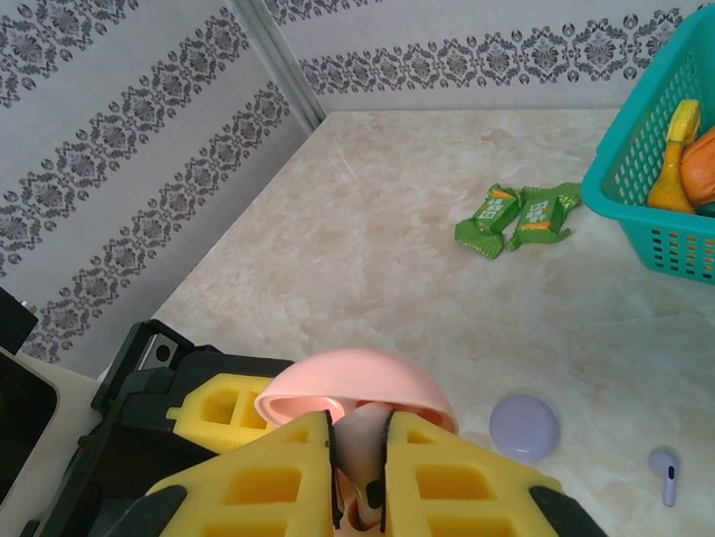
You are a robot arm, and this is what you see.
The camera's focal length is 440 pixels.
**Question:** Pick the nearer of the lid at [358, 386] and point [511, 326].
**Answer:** the lid at [358, 386]

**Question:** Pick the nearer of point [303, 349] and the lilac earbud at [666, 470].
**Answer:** the lilac earbud at [666, 470]

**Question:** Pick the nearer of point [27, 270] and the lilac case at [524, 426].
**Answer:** the lilac case at [524, 426]

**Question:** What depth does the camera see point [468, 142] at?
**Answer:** 59 cm

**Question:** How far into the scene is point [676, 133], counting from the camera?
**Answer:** 36 cm

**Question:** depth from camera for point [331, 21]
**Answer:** 66 cm

